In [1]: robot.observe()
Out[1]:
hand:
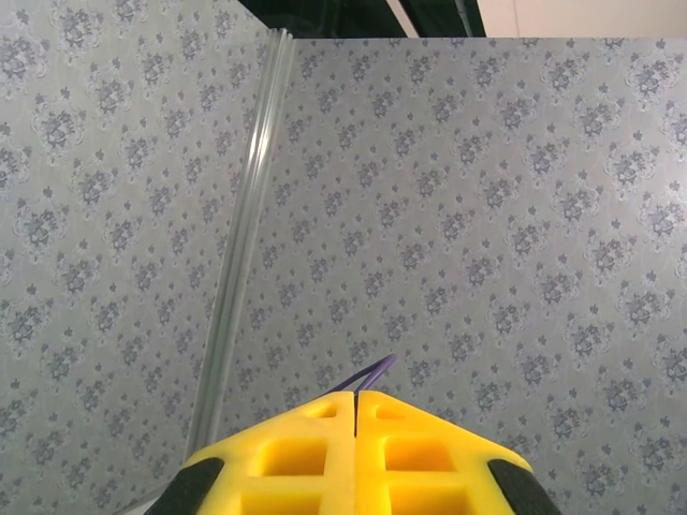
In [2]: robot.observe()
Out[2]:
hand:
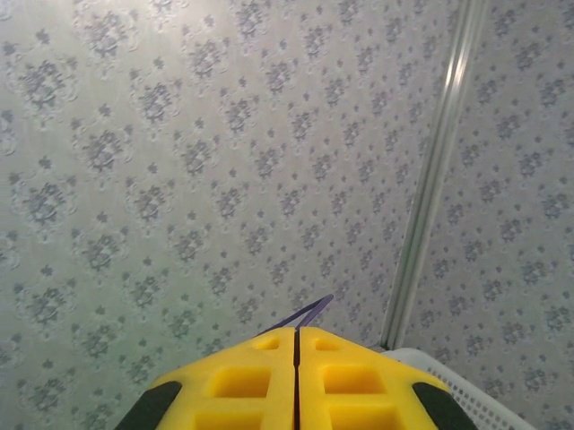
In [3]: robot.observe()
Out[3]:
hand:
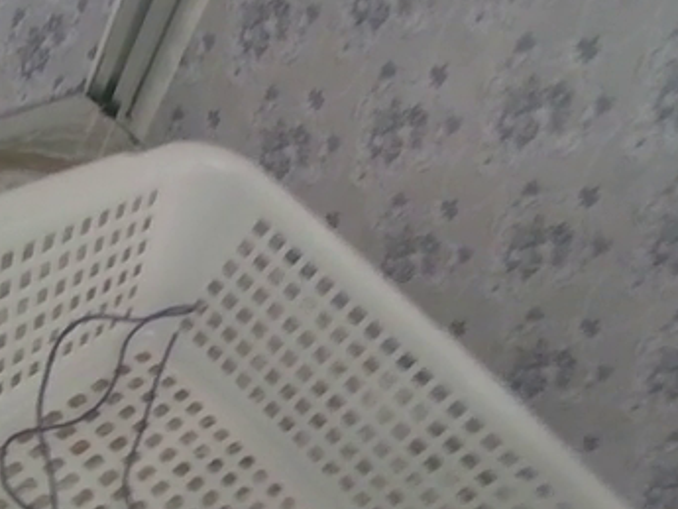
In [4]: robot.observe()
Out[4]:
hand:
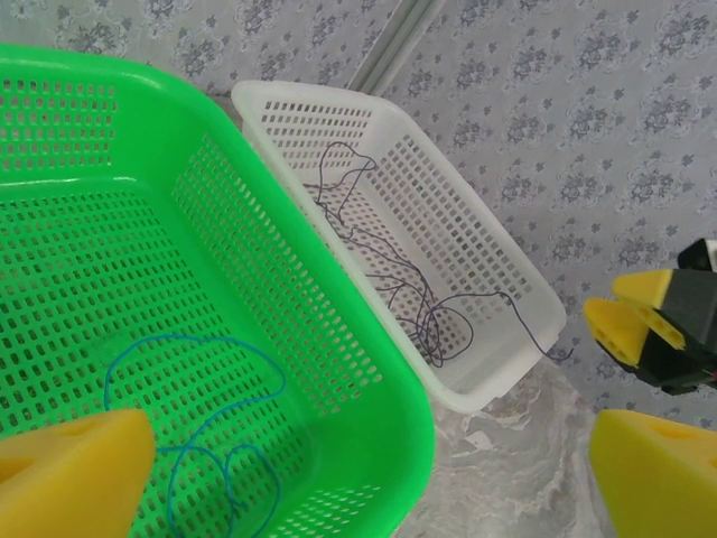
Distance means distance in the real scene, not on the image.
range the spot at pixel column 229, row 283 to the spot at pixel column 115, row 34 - 28.5cm.
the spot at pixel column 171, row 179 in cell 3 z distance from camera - 35.4cm.
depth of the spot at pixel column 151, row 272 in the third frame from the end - 49.3cm.
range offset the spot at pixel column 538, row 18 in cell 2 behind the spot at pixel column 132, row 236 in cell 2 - 17.0cm.
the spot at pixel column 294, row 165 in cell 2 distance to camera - 58.9cm.
